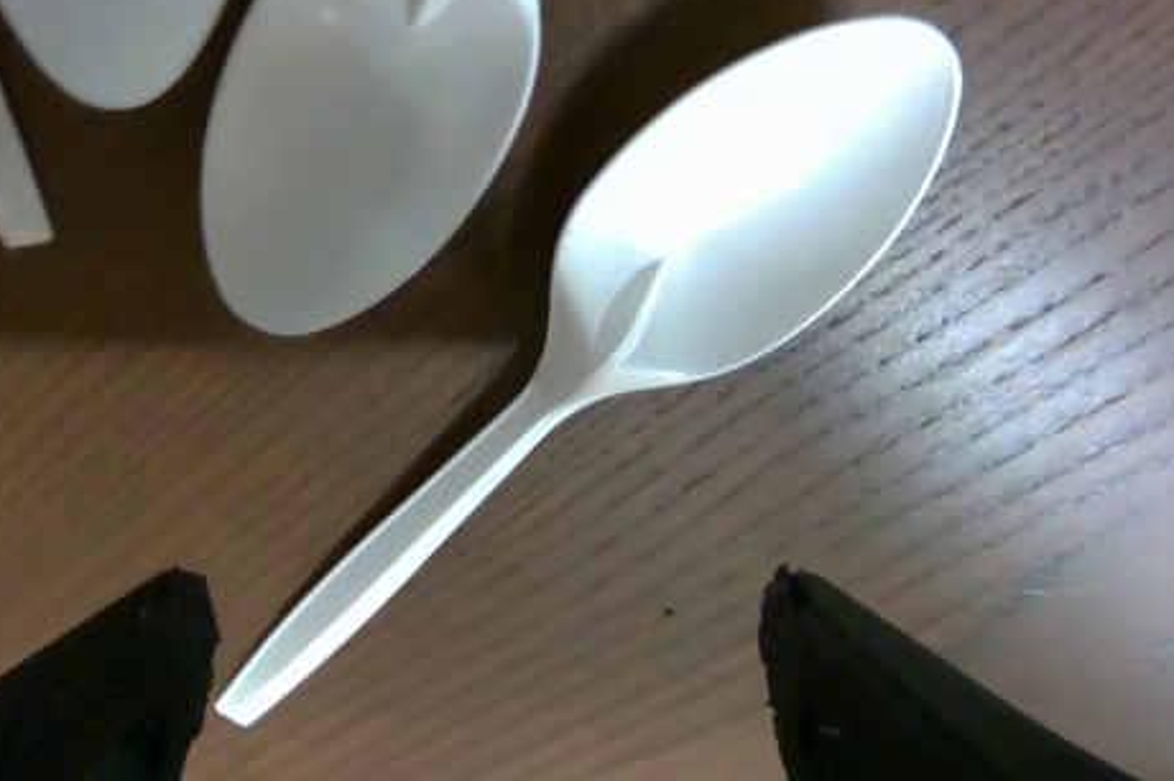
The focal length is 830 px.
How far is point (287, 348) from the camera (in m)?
0.135
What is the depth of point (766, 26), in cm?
11.3
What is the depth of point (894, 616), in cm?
15.1
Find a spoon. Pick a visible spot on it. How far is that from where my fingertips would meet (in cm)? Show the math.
Where the fingertips would meet: at (470, 616), depth ≈ 9.5 cm
Spoon: at (746, 205), depth ≈ 11.2 cm
Forward = object depth − fingertip depth = 11.2 − 9.5 = 1.7 cm
Right of the fingertips ≈ 3.7 cm
Down from the fingertips ≈ -5.0 cm
Straight-line distance = √(forward² + right² + down²) = √(1.7² + 3.7² + (-5.0)²) = 6.4 cm
